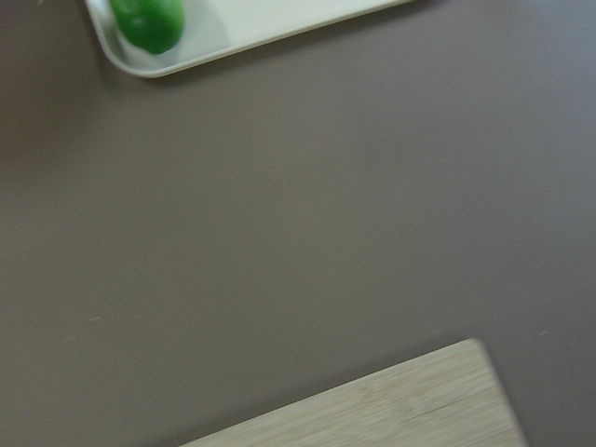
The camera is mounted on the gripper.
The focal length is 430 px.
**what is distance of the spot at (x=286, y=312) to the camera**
About 32.1 centimeters

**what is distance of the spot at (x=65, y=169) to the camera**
About 32.3 centimeters

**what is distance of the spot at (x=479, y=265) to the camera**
About 33.8 centimeters

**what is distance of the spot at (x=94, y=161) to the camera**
About 32.6 centimeters

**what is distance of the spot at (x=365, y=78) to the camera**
About 35.3 centimeters

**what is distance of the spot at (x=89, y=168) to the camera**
About 32.5 centimeters

